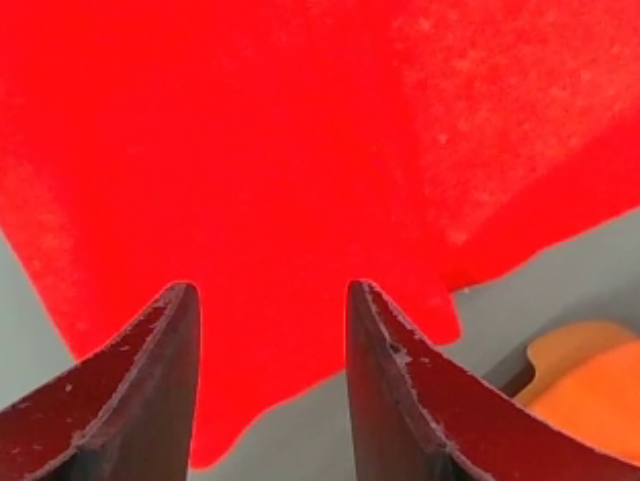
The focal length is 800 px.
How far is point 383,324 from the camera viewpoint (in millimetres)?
120

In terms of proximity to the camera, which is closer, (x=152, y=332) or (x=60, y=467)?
(x=60, y=467)

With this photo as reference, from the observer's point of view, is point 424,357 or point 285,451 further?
point 285,451

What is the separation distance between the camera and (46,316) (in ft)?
0.772

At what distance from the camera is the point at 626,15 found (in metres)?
0.277

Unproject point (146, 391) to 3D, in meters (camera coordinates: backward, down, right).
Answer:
(-0.092, 0.017, -0.020)

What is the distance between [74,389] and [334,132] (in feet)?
0.539

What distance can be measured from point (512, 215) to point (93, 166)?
15.3 cm

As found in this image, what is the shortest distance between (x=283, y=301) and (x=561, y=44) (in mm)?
128

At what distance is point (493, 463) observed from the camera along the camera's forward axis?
72 millimetres

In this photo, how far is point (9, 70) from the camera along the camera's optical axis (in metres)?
0.198

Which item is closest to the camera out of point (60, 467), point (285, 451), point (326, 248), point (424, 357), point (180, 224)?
point (60, 467)

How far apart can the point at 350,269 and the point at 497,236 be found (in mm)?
62

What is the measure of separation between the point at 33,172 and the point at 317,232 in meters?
0.091

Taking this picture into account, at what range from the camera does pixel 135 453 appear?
0.084 metres

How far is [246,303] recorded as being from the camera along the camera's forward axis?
0.259 m

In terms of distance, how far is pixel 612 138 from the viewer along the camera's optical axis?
30.0cm

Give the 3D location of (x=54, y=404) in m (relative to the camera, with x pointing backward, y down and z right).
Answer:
(-0.088, 0.018, -0.029)

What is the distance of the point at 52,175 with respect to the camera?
214mm

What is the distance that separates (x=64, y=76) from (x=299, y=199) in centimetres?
8.1

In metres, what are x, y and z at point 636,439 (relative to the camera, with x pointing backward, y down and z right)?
(-0.275, 0.066, 0.106)

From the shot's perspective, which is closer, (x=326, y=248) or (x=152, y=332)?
(x=152, y=332)

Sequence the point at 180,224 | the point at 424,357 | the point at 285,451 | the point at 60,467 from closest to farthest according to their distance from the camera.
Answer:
the point at 60,467, the point at 424,357, the point at 180,224, the point at 285,451
